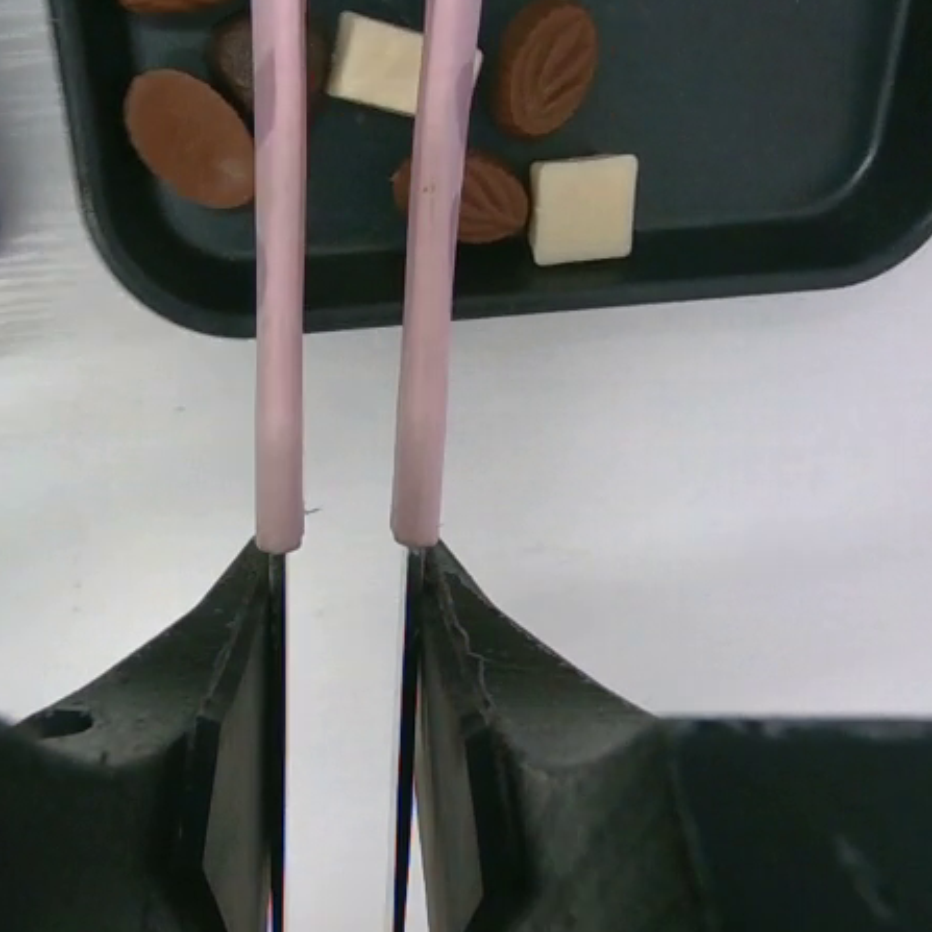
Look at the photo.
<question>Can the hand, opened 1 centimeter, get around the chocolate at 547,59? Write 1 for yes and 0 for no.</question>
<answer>0</answer>
